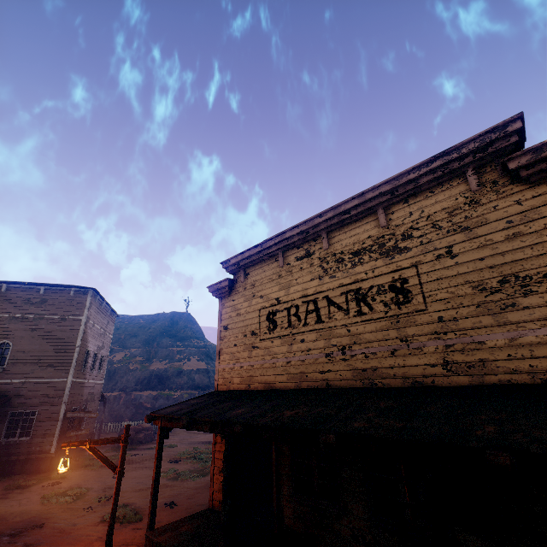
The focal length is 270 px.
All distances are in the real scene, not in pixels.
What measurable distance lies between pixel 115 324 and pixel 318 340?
65.5 m

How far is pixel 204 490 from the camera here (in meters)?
12.6

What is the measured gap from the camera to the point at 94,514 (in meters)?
10.4

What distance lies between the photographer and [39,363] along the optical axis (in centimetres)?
1731

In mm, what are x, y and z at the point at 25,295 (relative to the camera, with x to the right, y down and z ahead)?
(-16752, 1470, 18453)

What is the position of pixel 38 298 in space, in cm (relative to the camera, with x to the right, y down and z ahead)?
(-1601, 171, 1859)

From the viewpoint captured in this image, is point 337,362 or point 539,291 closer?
point 539,291

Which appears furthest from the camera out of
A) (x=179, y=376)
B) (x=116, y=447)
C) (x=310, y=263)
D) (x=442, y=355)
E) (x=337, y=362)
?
(x=179, y=376)

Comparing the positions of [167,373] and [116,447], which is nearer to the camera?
[116,447]

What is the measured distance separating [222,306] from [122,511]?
8.53 m

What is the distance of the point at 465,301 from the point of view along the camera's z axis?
5.23 metres

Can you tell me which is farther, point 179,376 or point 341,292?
point 179,376

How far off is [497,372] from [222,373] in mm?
7636

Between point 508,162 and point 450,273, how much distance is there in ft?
7.37

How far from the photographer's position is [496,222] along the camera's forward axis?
17.1 ft

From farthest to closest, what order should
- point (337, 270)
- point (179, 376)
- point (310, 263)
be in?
1. point (179, 376)
2. point (310, 263)
3. point (337, 270)

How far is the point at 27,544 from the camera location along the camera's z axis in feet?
27.9

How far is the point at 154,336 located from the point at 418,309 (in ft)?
196

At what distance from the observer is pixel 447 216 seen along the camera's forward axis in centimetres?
584

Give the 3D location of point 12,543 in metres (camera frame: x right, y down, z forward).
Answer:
(-8.23, 8.50, 8.62)

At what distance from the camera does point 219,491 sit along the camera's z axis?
823 centimetres

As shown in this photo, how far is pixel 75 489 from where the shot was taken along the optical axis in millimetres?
13055

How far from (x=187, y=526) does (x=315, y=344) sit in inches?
230
